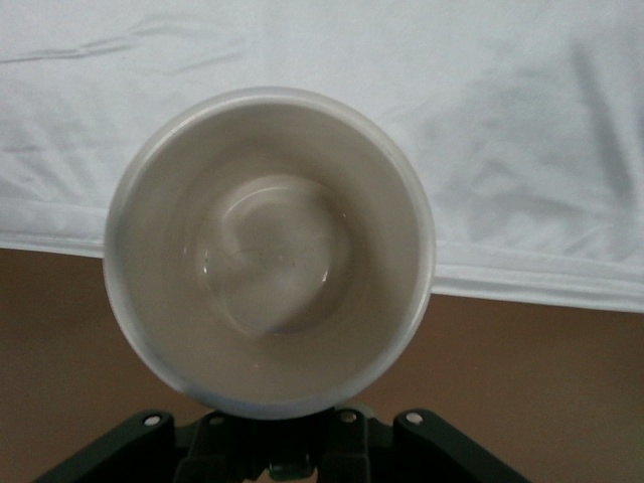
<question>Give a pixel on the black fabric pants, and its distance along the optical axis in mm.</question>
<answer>Black fabric pants not visible.</answer>
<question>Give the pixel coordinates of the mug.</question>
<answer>(270, 251)</answer>
